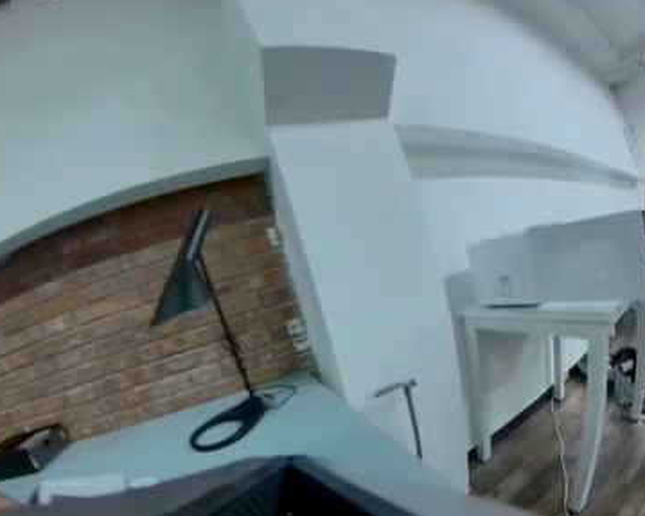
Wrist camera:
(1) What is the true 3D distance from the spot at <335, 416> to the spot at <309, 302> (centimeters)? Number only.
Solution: 34.9
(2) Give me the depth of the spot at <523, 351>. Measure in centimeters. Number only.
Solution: 116.8
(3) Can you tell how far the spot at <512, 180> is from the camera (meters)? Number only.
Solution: 1.364
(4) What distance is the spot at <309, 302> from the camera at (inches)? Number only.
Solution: 29.5
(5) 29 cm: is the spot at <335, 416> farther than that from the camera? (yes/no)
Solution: yes
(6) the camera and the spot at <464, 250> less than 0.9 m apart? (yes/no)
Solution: no
